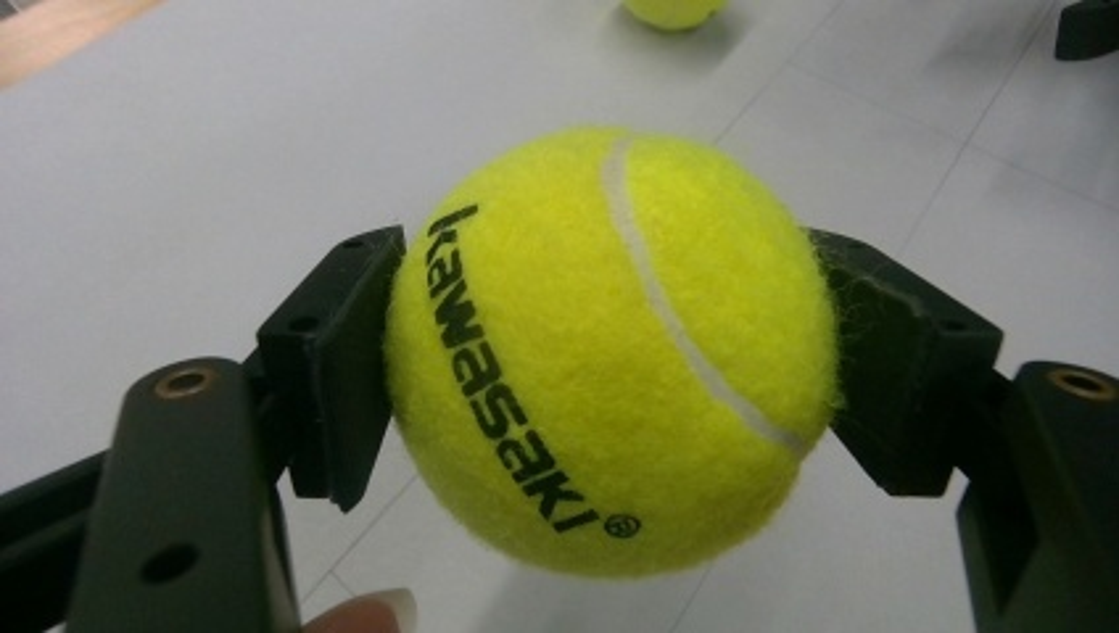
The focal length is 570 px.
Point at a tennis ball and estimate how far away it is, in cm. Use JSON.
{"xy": [610, 331], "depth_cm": 7.2}
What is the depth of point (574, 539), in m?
0.080
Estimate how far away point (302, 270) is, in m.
0.230
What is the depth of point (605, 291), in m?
0.072
